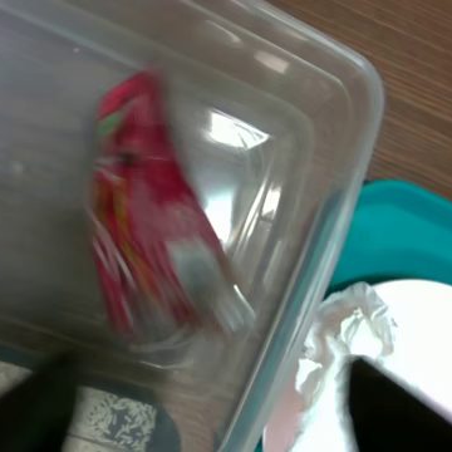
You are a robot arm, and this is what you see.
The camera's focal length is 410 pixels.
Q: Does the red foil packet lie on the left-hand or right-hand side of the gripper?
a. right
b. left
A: b
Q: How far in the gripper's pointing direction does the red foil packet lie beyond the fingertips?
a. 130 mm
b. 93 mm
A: a
